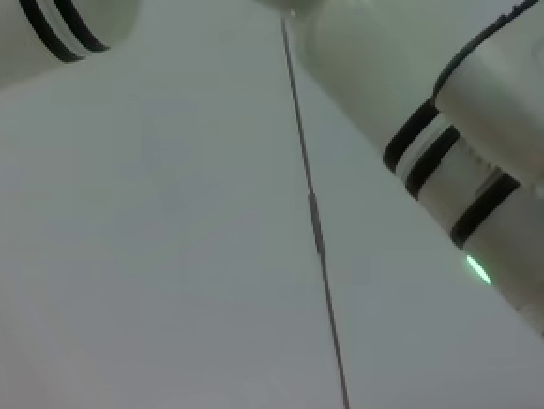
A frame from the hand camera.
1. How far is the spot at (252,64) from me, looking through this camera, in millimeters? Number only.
819
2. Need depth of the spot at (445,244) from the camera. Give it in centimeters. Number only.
85.4
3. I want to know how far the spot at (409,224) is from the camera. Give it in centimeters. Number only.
84.9
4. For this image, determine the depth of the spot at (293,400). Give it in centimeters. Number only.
86.3
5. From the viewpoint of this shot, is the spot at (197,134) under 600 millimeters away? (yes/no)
No
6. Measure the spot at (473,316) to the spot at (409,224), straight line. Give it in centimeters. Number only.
8.7
